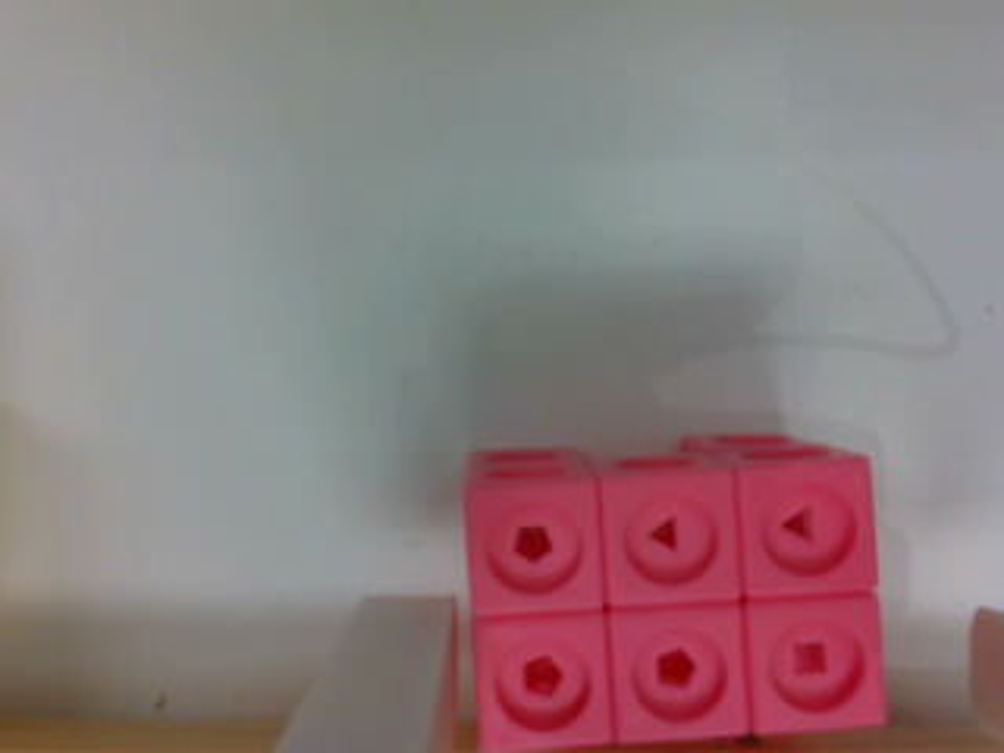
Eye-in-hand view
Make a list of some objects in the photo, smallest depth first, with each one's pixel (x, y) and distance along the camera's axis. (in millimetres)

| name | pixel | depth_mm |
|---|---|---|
| pink plastic cube | [531, 516] | 138 |
| pink plastic cube | [669, 522] | 140 |
| pink plastic cube | [807, 512] | 141 |
| pink plastic cube | [814, 663] | 141 |
| pink plastic cube | [541, 679] | 142 |
| pink plastic cube | [679, 669] | 142 |
| pink plastic cube | [716, 443] | 162 |

